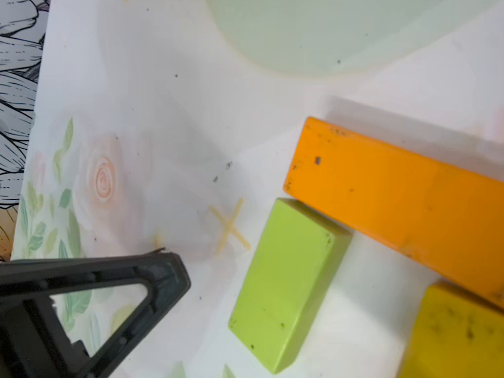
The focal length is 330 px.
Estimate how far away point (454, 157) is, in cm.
10.2
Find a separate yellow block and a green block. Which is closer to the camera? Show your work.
Separate yellow block: pixel (474, 359), depth ≈ 8.8 cm
Green block: pixel (302, 243), depth ≈ 12.1 cm
Depths: 8.8 < 12.1
Closer to the camera: separate yellow block
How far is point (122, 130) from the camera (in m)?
0.23
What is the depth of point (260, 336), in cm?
13.4
